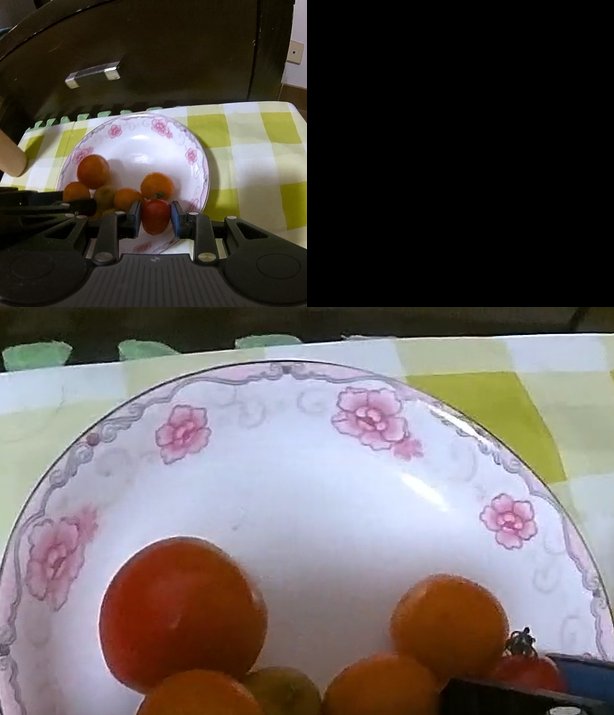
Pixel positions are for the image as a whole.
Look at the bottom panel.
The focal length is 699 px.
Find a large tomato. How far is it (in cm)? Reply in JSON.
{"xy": [181, 609], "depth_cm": 16.8}
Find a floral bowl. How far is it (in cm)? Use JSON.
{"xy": [302, 438], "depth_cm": 22.9}
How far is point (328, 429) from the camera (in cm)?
22.9
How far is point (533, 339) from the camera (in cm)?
27.8
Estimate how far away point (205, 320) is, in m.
0.260
